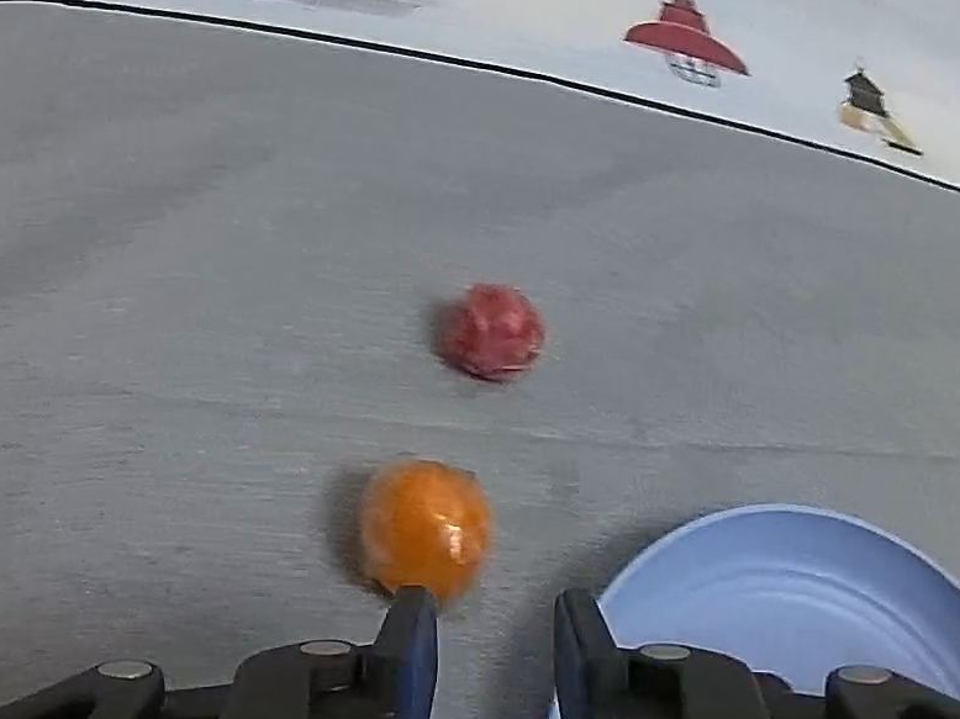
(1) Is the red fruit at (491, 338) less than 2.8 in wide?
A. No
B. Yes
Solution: B
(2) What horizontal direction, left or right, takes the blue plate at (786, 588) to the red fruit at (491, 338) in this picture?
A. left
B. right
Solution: A
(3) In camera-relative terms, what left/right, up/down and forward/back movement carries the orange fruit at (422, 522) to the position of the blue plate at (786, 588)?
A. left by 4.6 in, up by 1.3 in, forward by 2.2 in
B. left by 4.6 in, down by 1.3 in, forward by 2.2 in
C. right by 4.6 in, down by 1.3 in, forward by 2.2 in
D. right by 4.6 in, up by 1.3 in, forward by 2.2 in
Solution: C
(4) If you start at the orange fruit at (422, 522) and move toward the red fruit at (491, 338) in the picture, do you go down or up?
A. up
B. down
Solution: A
